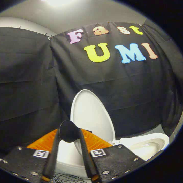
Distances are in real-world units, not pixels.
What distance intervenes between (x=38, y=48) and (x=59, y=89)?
748 mm

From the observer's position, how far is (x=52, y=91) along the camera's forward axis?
0.950 metres

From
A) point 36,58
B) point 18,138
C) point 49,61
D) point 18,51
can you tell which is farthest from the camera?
point 49,61

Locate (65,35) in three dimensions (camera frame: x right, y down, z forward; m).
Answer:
(-0.329, -1.042, 1.013)

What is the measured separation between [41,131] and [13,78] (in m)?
0.709

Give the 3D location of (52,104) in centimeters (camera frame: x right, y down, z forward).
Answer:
(-46.0, 19.0, 91.7)

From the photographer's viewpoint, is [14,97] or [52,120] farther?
[52,120]

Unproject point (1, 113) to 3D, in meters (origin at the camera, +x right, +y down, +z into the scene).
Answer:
(-0.717, 0.203, 0.351)

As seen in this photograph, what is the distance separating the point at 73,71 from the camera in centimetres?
100.8

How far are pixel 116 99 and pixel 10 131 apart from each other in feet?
3.896

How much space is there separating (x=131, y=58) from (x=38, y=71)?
115.3 cm

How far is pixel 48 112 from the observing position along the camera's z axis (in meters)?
0.834

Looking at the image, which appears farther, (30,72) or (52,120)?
(52,120)

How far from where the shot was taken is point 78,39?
99.0 centimetres

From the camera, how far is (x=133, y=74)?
91.8 cm

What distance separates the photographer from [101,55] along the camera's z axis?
96.1cm

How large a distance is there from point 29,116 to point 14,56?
2.527 ft

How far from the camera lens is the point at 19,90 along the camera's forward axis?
567mm

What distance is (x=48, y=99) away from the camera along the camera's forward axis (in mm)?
875

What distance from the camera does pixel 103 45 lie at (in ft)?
3.095

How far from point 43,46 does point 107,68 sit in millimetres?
983

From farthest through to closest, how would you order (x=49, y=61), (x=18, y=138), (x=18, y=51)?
(x=49, y=61), (x=18, y=51), (x=18, y=138)

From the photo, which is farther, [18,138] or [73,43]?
[73,43]
